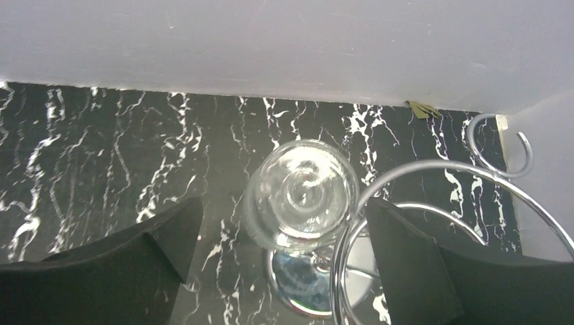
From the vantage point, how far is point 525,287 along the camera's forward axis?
0.166ft

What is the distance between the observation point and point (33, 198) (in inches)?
13.40

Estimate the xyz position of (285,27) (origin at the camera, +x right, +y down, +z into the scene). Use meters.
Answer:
(-0.002, -0.142, 0.302)

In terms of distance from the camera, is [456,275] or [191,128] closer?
[456,275]

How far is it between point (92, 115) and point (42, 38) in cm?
10.0

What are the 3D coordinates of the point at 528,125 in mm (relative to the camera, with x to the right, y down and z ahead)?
(396, -65, 476)

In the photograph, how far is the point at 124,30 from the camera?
0.295m

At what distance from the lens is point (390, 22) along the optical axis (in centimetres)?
30.1

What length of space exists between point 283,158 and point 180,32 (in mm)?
224

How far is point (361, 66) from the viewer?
1.222 feet

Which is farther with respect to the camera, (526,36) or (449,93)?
(449,93)

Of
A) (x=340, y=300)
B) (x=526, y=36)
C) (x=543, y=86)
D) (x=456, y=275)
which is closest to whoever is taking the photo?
(x=456, y=275)

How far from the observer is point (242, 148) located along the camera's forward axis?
401 mm

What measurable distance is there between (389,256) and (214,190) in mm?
296

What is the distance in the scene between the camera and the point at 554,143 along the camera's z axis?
436 mm

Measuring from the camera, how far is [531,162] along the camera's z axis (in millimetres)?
458

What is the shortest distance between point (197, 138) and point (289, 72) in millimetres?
150
